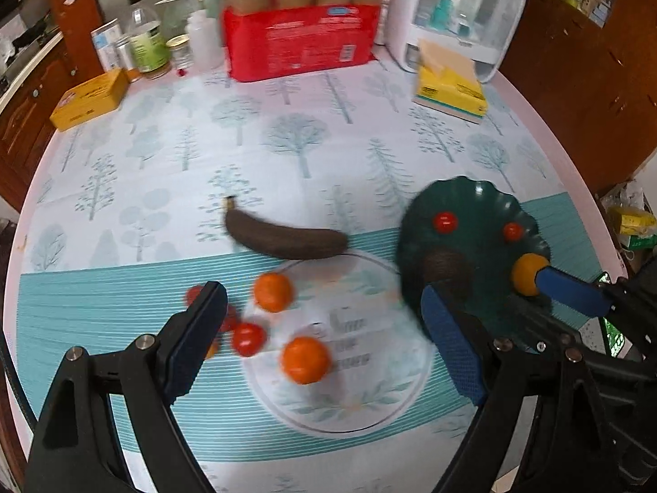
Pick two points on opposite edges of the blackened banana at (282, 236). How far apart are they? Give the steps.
Actual size ≈ 12.6 cm
Endpoints: (224, 217), (337, 254)
Size in pixels = √((337 − 224)² + (254 − 217)²) = 119 px
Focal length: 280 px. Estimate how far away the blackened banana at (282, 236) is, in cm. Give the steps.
Distance = focal length × actual size ÷ size in pixels = 280 × 12.6 ÷ 119 = 29.6 cm
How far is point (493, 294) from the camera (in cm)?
27.5
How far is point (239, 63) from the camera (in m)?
0.41
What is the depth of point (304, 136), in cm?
38.7
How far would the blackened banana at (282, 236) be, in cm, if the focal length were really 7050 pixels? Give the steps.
Distance = focal length × actual size ÷ size in pixels = 7050 × 12.6 ÷ 119 = 746.5 cm
